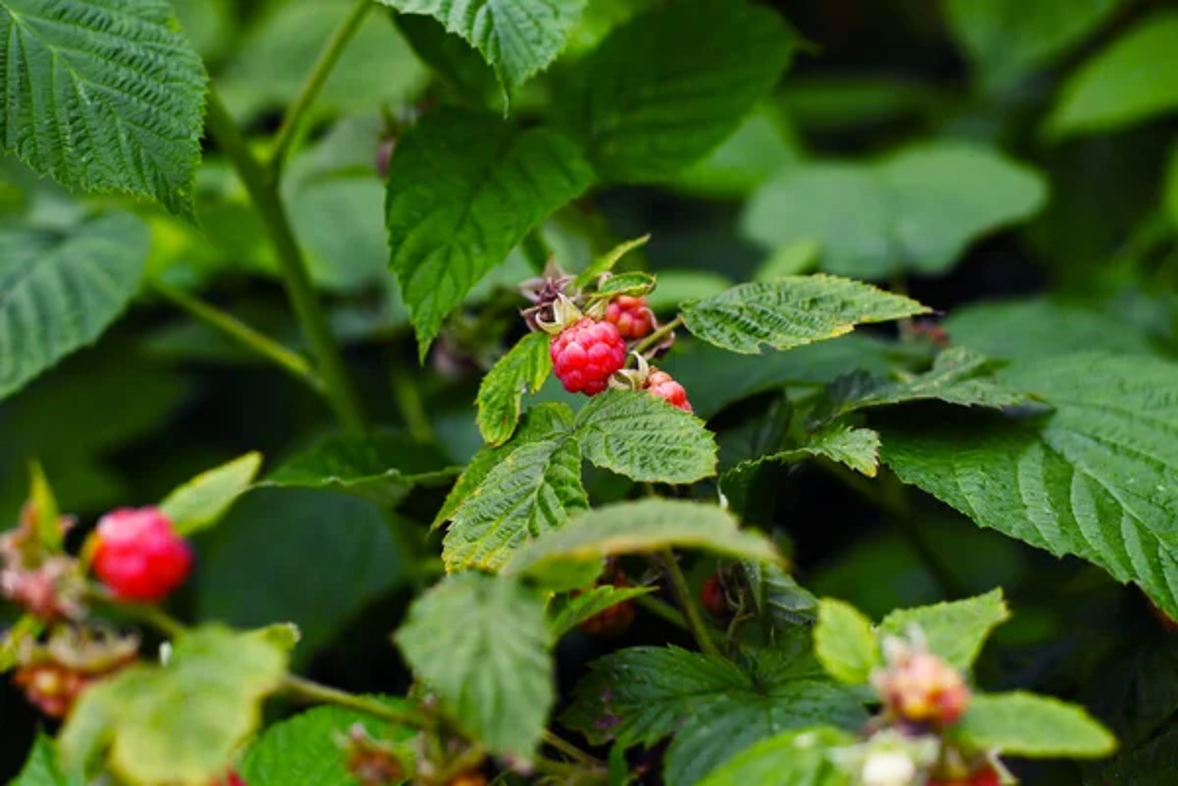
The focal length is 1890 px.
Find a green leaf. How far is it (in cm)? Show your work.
Location: (896, 209)
Edge pixels: (747, 224), (1045, 189)
Size in the image = √((1045 - 747)² + (224 - 189)²) = 300 px
True size ≈ 10.1 cm
Depth = focal length × true size / size in the image = 1890 × 10.1 / 300 = 63.6 cm
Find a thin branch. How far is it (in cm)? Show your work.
Location: (289, 262)
Edge pixels: (211, 89), (360, 427)
Size in the image = √((360 - 211)² + (427 - 89)²) = 369 px
True size ≈ 9.0 cm
Depth = focal length × true size / size in the image = 1890 × 9.0 / 369 = 46.1 cm
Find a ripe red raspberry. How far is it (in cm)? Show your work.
Location: (140, 555)
Edge pixels: (99, 521), (177, 586)
Size in the image = √((177 - 99)² + (586 - 521)²) = 102 px
True size ≈ 1.6 cm
Depth = focal length × true size / size in the image = 1890 × 1.6 / 102 = 29.6 cm
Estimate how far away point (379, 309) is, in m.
0.621
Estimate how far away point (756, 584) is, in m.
0.358
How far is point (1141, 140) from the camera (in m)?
0.804
